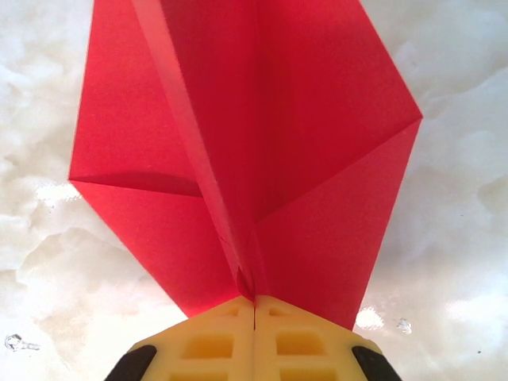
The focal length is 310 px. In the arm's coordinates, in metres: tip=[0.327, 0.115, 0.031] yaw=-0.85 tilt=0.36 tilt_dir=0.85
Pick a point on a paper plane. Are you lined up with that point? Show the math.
Paper plane: at (237, 159)
Where the gripper would land: (258, 285)
Gap right in the image ≈ -0.007 m
Gap up in the image ≈ 0.045 m
Image right, in the arm's axes = (cos(yaw), sin(yaw)) = (cos(-0.85), sin(-0.85)) = (0.660, -0.751)
Image up, in the arm's axes = (-sin(yaw), cos(yaw)) = (0.751, 0.660)
Move = gap right · image right + gap up · image up = -0.007 · (0.660, -0.751) + 0.045 · (0.751, 0.660) = (0.029, 0.035) m
Target = tip + move = (0.327, 0.115) + (0.029, 0.035) = (0.356, 0.150) m
Distance to move = √(0.029² + 0.035²) = 0.045 m
Lined up (within 0.02 m)? 0.045 ≥ 0.02, so no
